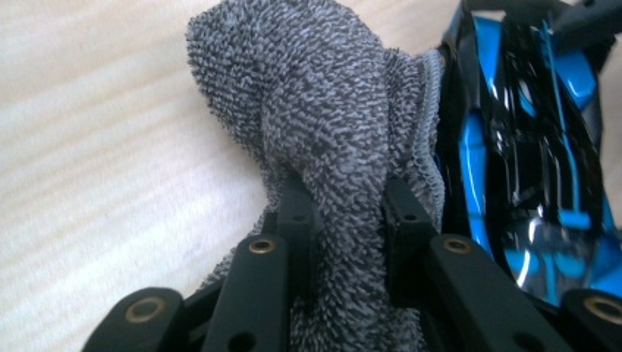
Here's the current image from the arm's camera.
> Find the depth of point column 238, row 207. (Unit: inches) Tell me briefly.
Looks like 4.6 inches.
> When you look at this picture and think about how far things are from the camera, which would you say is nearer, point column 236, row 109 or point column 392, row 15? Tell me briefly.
Closer: point column 236, row 109
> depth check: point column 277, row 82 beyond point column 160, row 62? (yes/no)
no
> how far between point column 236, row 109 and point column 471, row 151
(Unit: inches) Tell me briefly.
~3.1 inches
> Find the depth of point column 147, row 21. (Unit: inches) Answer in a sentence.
I'd say 5.0 inches.
